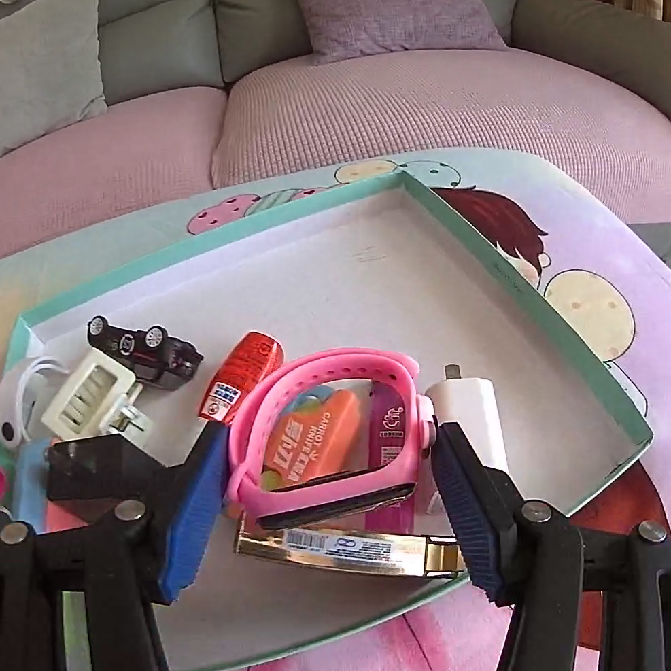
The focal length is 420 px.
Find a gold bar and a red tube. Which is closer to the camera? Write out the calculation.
Gold bar: at (348, 547), depth ≈ 12.1 cm
Red tube: at (243, 374), depth ≈ 19.0 cm
Depths: 12.1 < 19.0
Answer: gold bar
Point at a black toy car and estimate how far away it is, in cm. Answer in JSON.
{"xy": [144, 350], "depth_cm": 19.4}
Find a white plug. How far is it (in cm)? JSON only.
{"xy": [93, 391], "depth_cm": 18.6}
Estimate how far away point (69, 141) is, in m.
0.565
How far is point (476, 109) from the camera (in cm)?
44.4
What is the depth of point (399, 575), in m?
0.121
